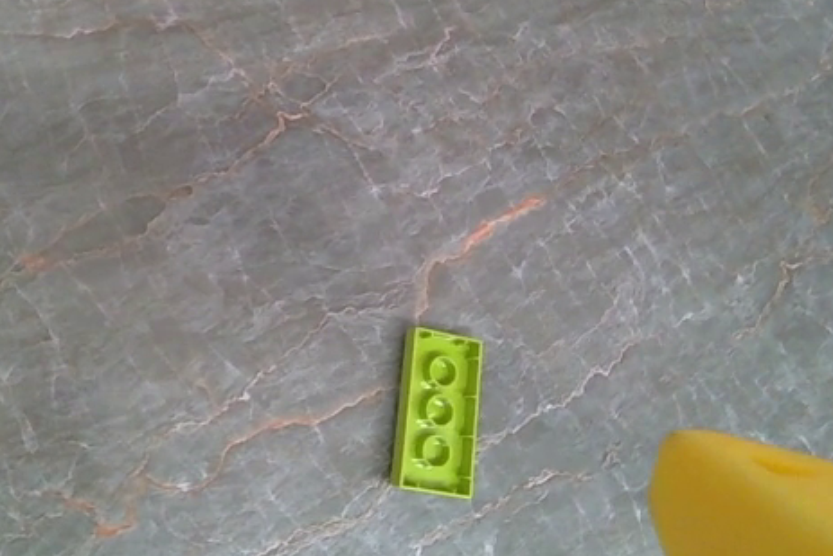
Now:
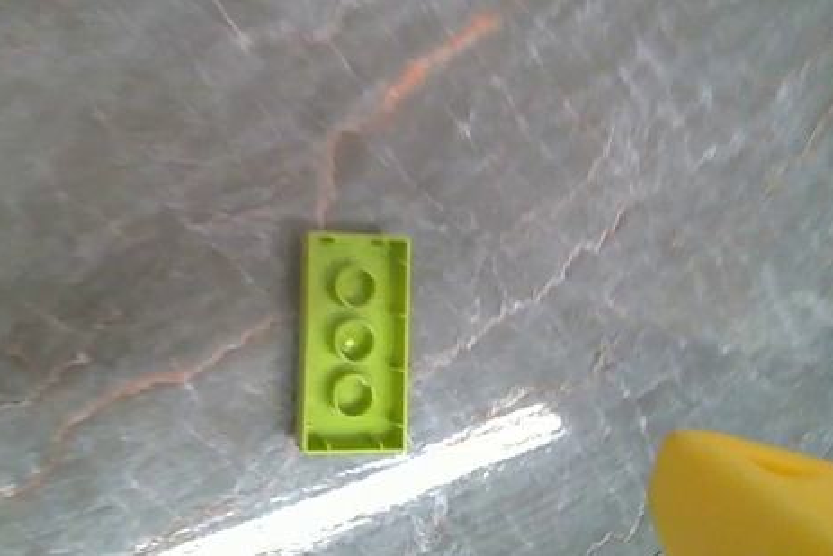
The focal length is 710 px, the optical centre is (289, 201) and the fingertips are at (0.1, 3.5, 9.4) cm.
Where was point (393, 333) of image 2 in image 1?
[465, 410]
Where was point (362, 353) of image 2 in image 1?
[443, 421]
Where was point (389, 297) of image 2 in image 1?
[464, 383]
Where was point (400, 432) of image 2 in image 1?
[467, 483]
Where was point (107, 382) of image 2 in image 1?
[261, 417]
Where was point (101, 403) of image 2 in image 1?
[255, 432]
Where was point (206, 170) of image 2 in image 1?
[342, 275]
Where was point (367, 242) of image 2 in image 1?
[452, 340]
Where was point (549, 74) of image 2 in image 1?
[577, 243]
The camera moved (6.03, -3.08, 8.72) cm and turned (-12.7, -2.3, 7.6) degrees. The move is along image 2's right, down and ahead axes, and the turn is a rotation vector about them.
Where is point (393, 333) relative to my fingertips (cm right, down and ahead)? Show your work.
Same point in image 1: (465, 410)
Lens distortion: small
With the camera's turn undone = (465, 410) rotated by (12.7, 2.3, -7.6) degrees = (504, 223)
Shift in x = 504 − 393 = 111 px
Pixels from centre = 504 − 289 = 215 px
Depth = (focal length × move right − pixels from centre × move ahead) ÷ shift = (710 × 6.03 − 215 × 8.72) ÷ 111 = (4281.3 − 1874.8) ÷ 111 = 2406.5 ÷ 111 = 21.7 cm
Right of the camera = (x − centre x) × depth ÷ focal length = (393 − 289) × 21.7 ÷ 710 = 3.2 cm
Down from the camera = (y − centre y) × depth ÷ focal length = (333 − 201) × 21.7 ÷ 710 = 4.0 cm
Offset = (right, down, depth) − fingertips = (3.2, 4.0, 21.7) − (0.1, 3.5, 9.4) = (3.1, 0.5, 12.3) cm
Would closing now pinch that exact spot? no
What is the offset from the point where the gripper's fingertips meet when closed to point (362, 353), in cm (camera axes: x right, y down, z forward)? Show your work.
Same point in image 1: (443, 421)
Lens distortion: small
With the camera's turn undone = (443, 421) rotated by (12.7, 2.3, -7.6) degrees = (483, 236)
Shift in x = 483 − 362 = 121 px
Pixels from centre = 483 − 289 = 194 px
Depth = (focal length × move right − pixels from centre × move ahead) ÷ shift = (710 × 6.03 − 194 × 8.72) ÷ 121 = (4281.3 − 1691.68) ÷ 121 = 2589.62 ÷ 121 = 21.4 cm
Right of the camera = (x − centre x) × depth ÷ focal length = (362 − 289) × 21.4 ÷ 710 = 2.2 cm
Down from the camera = (y − centre y) × depth ÷ focal length = (353 − 201) × 21.4 ÷ 710 = 4.6 cm
Offset = (right, down, depth) − fingertips = (2.2, 4.6, 21.4) − (0.1, 3.5, 9.4) = (2.1, 1.1, 12.0) cm
Would closing now pinch that exact spot? no
